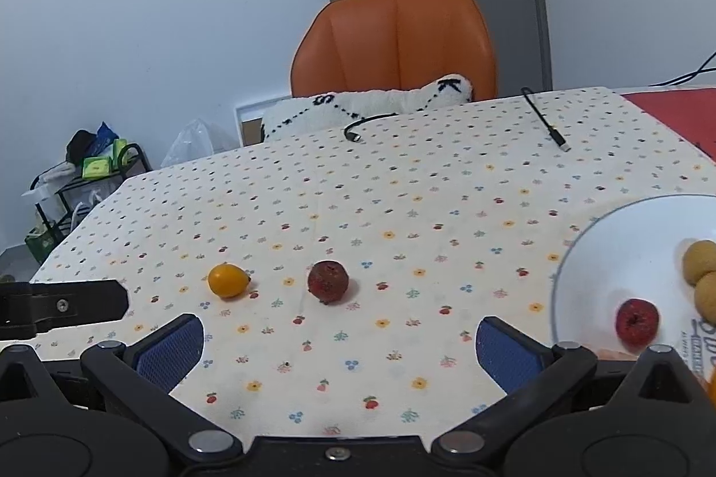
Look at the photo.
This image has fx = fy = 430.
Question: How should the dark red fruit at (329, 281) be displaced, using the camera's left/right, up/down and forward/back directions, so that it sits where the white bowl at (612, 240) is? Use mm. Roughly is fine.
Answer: 157 millimeters right, 26 millimeters up and 55 millimeters back

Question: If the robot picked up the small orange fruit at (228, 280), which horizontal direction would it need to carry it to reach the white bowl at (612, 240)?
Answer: right

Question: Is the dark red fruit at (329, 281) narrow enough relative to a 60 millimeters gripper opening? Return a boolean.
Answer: true

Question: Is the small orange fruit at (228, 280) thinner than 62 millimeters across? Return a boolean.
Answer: true

